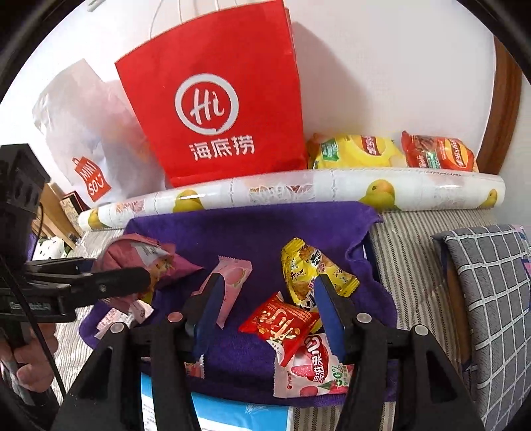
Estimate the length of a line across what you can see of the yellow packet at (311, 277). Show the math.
Real size ≈ 5.0 cm
Opposite edges: (293, 302), (327, 257)
Apparent size = √((327 - 293)² + (302 - 257)²) = 56 px
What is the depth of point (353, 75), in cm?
24.8
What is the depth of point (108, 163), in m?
0.245
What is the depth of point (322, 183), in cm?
23.1
